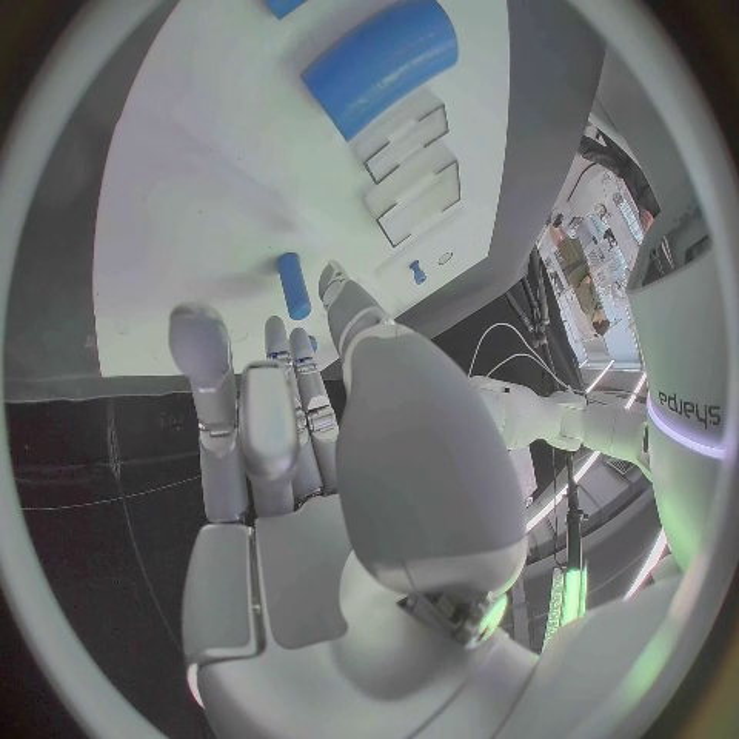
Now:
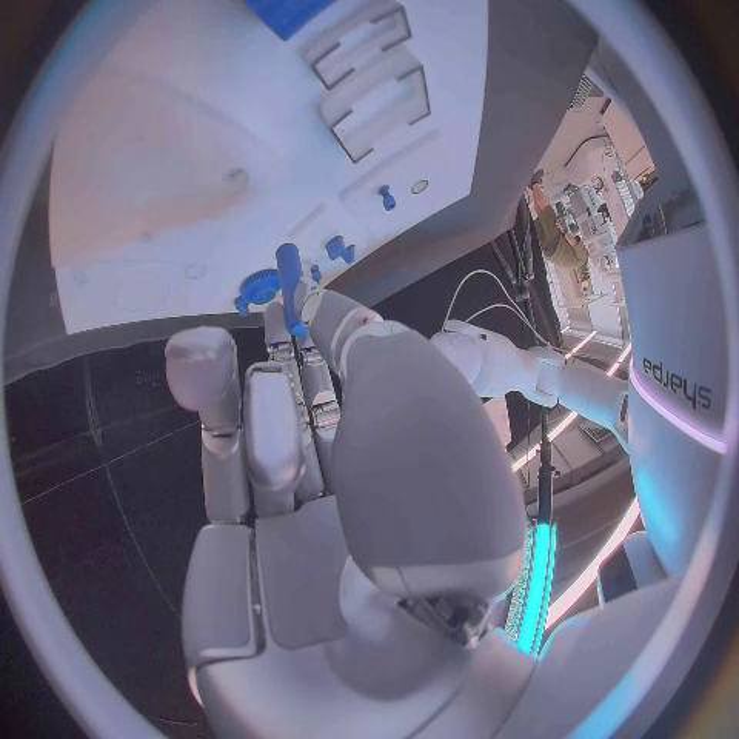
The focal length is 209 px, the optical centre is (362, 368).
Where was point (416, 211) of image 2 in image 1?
[441, 279]
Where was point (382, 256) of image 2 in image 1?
[407, 320]
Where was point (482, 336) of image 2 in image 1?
[505, 390]
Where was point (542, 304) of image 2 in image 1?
[560, 346]
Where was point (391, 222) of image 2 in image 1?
[419, 291]
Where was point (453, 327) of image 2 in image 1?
[476, 382]
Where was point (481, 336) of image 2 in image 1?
[504, 390]
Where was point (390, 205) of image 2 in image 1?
[421, 279]
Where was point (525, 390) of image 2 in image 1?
[549, 437]
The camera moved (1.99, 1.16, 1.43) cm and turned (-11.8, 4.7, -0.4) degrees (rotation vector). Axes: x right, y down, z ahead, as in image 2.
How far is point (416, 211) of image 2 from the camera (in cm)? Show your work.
Same point in image 1: (441, 279)
Lens distortion: too large to triangulate
Depth ≈ 26.3 cm
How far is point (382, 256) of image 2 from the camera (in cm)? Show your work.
Same point in image 1: (407, 320)
Lens distortion: too large to triangulate
Depth ≈ 38.2 cm
